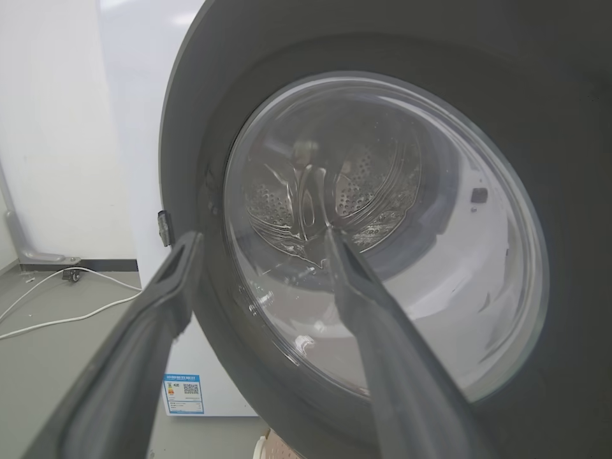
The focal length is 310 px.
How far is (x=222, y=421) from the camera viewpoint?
627mm

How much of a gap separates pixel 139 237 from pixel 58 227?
0.844 meters

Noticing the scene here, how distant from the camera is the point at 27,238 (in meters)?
0.993

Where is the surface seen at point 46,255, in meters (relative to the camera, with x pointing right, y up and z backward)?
(-0.930, -0.097, -1.014)

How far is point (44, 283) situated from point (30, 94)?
63.4 centimetres

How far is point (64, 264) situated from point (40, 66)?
2.139 ft

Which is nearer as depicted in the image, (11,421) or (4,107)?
(11,421)

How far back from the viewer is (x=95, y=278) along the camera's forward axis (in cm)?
104.1

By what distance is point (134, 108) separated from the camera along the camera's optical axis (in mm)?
363

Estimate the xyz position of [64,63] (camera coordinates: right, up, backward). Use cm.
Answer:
(-68.0, 47.2, -78.3)

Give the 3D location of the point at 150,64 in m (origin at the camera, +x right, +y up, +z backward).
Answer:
(-0.184, 0.198, -0.346)

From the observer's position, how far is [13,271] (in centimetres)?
98.4

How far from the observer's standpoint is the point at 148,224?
0.420 meters

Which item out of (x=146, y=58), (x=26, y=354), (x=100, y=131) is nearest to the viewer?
(x=146, y=58)

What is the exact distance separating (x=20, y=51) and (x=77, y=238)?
0.596 metres

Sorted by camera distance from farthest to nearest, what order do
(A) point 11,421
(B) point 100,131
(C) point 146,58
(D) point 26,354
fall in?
(B) point 100,131, (D) point 26,354, (A) point 11,421, (C) point 146,58

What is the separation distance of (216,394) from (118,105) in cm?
52.1

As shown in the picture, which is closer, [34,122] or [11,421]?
[11,421]

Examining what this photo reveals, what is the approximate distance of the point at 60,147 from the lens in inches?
34.64

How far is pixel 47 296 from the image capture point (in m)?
0.936

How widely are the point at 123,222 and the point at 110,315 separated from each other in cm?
31.1

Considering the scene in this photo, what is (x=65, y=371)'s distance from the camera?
0.684 meters

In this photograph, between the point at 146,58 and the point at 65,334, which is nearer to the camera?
the point at 146,58
